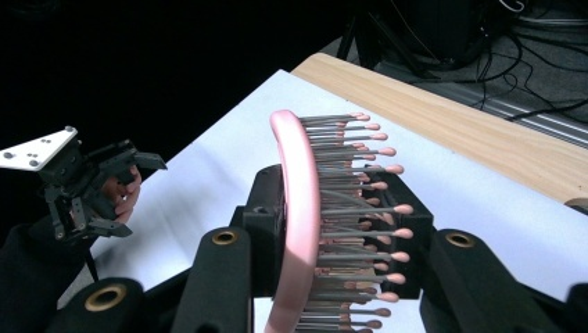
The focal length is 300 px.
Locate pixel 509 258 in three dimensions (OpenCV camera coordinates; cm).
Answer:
(22.1, 9.5, 30.6)

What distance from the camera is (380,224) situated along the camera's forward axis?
84 millimetres

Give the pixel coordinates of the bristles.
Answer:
(361, 208)

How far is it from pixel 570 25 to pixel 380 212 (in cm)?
185.7

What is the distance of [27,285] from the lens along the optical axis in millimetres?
368

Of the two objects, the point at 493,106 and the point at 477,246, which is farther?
the point at 493,106

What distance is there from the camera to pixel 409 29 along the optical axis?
53.80 inches

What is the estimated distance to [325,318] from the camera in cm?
8.2

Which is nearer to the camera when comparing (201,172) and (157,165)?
(157,165)

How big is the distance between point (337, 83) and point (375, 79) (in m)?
0.07

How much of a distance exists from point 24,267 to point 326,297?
451 mm

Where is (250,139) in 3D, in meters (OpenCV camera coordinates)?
(-0.079, -0.049, 0.552)

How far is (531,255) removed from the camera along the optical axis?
0.986 feet

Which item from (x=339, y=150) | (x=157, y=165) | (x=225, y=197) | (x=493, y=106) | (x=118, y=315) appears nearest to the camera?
(x=118, y=315)

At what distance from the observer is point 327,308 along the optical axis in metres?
0.08

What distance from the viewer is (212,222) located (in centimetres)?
47.1

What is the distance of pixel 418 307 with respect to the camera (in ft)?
1.02

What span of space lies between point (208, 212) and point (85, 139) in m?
0.80
